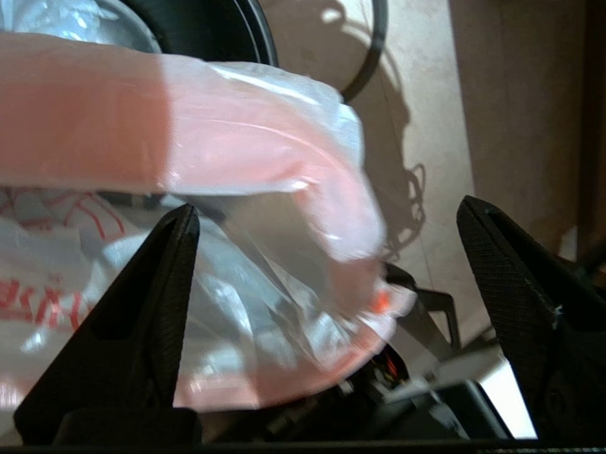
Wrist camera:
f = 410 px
Tell me the distance between the camera and the surface at <437, 106>.
32.1 inches

Tell me the distance between the camera and the surface at <534, 131>.
38.0 inches

Tell me the distance between the camera and the surface at <343, 84>.
27.4 inches

Tell me the distance between the camera and the surface at <436, 96>.
31.7 inches

Tell me the distance between the camera and the surface at <548, 133>.
39.0 inches

Tell me the distance between the camera and the surface at <509, 53>.
34.0 inches

